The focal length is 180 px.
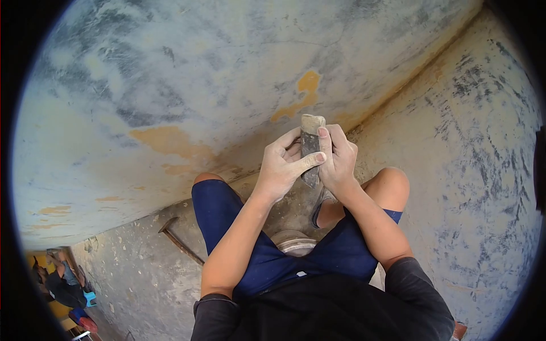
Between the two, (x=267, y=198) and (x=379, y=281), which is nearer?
(x=267, y=198)

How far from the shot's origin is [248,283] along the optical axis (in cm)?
35.5

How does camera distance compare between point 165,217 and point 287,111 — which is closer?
point 287,111

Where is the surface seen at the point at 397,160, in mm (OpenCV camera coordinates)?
(426, -37, 534)

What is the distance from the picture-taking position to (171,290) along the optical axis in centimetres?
77.3

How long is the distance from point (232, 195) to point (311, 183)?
19.4 cm

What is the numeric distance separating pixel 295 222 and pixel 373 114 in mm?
655

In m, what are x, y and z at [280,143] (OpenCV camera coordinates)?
(0.002, -0.046, 0.297)

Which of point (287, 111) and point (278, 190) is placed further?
point (287, 111)

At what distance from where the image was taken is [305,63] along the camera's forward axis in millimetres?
207

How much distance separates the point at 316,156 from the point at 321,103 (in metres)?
0.159

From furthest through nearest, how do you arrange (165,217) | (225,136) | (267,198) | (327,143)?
(165,217) > (225,136) > (267,198) > (327,143)

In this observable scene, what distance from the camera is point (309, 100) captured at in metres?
0.327

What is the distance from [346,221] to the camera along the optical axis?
0.458 metres

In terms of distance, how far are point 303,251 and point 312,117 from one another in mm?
440

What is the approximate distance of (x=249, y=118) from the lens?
12.44 inches

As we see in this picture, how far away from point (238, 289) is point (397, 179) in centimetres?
47.1

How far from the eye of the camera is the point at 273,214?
88.6cm

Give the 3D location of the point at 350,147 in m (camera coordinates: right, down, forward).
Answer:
(0.111, -0.037, 0.262)

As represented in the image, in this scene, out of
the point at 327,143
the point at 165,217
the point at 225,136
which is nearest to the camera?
the point at 327,143

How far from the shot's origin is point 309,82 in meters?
0.261

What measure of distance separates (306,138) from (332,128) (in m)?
0.045

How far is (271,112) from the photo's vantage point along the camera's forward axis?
0.324 meters
